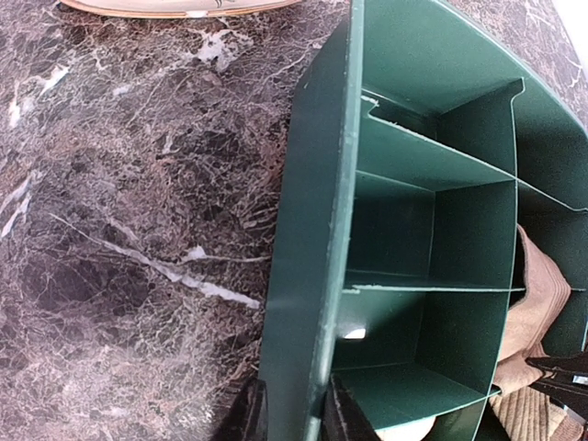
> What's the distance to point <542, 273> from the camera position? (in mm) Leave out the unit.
146
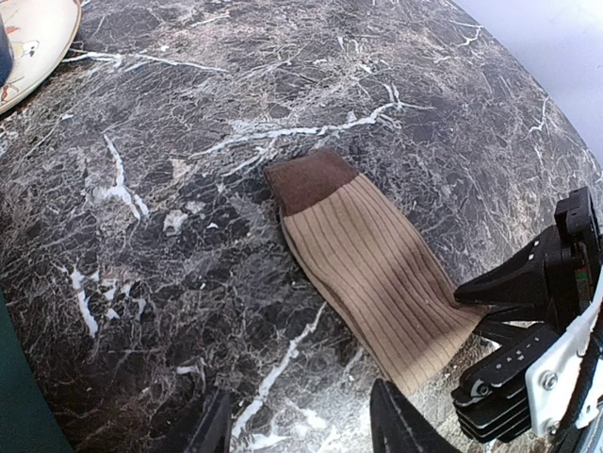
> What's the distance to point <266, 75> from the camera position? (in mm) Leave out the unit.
240
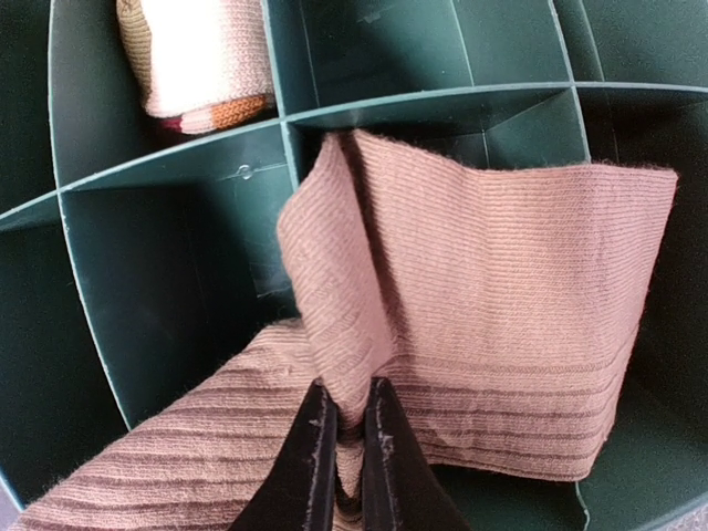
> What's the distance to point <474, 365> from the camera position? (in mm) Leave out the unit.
79
